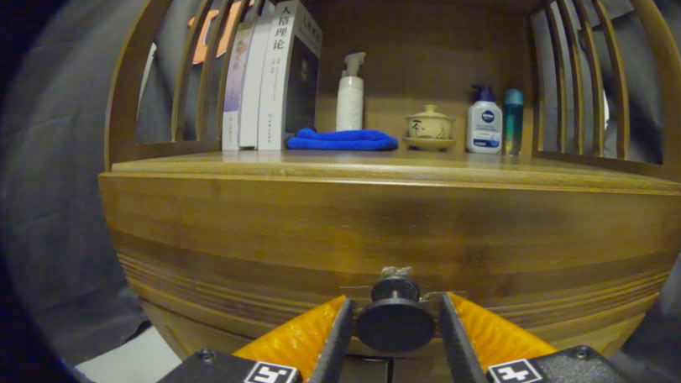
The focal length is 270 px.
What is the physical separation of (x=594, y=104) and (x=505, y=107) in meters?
0.200

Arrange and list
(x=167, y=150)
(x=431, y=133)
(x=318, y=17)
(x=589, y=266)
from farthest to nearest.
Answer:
(x=318, y=17), (x=431, y=133), (x=167, y=150), (x=589, y=266)

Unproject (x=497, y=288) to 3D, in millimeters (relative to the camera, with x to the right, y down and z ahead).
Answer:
(92, 69, 134)

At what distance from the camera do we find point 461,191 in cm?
13.0

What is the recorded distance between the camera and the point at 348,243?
14.8 cm

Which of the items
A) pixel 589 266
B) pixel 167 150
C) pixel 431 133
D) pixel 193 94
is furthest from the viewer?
pixel 431 133

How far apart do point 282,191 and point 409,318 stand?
101 millimetres

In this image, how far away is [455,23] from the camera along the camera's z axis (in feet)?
1.344

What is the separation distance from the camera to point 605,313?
0.115 m

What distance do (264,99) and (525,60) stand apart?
19.69 inches

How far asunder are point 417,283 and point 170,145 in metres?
0.321

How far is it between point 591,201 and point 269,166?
0.200 meters

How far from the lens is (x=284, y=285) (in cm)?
16.2

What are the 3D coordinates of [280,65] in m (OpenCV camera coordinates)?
(-0.094, -0.201, 0.339)

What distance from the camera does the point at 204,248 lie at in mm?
171

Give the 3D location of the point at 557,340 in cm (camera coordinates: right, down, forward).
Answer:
(16.2, 14.0, 12.8)

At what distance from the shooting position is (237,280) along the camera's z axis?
0.170 meters

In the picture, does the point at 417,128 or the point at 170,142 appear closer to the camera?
the point at 170,142

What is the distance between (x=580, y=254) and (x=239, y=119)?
430 mm

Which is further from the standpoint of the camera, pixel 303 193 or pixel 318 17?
pixel 318 17

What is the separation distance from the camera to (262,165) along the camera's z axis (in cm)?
16.3

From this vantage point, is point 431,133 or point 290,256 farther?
point 431,133

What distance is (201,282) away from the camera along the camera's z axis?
0.178 metres
